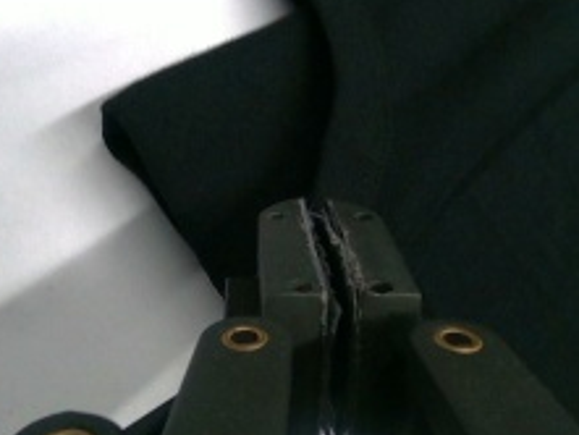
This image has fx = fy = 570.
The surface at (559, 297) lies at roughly 192 mm from the camera.
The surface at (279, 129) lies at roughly 154 mm from the camera.
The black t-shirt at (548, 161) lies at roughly 214 mm from the camera.
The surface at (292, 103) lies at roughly 162 mm from the camera.
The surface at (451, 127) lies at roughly 191 mm from the camera.
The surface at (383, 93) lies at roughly 176 mm from the camera.
